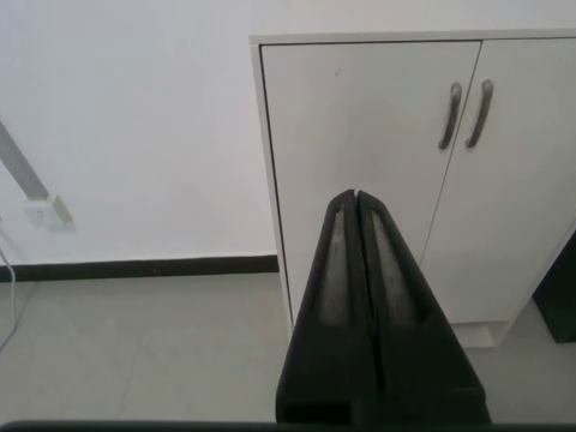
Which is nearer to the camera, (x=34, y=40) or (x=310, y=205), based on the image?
(x=310, y=205)

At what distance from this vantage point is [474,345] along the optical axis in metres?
1.063

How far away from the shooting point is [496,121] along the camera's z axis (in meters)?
0.553

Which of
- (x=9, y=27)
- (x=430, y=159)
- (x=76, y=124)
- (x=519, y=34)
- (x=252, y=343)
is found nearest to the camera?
(x=519, y=34)

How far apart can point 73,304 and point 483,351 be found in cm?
121.4

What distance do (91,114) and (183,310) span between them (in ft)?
1.967

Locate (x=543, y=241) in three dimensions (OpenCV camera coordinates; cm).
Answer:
(50.5, 5.1, 73.6)

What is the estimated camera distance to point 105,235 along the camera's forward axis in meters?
1.178

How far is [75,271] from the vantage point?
4.178 ft

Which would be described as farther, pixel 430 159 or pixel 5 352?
pixel 5 352

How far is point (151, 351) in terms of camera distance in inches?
44.69

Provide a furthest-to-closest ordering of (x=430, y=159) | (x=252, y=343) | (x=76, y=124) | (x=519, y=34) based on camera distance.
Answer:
(x=252, y=343) → (x=76, y=124) → (x=430, y=159) → (x=519, y=34)

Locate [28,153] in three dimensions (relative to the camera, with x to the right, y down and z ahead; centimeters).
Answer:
(-60.4, -14.7, 98.2)

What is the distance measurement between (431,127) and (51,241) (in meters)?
1.109

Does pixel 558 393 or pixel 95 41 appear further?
pixel 558 393

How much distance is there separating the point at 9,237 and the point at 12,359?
0.338 m

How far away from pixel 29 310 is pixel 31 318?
3.3cm

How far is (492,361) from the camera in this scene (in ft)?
3.411

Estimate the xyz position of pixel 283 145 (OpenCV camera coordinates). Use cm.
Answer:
(-0.5, -10.1, 57.6)

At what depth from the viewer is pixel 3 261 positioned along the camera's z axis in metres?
1.251

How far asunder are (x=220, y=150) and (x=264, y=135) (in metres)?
0.440

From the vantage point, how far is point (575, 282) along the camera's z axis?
954 millimetres

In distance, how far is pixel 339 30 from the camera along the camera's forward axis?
0.470 metres
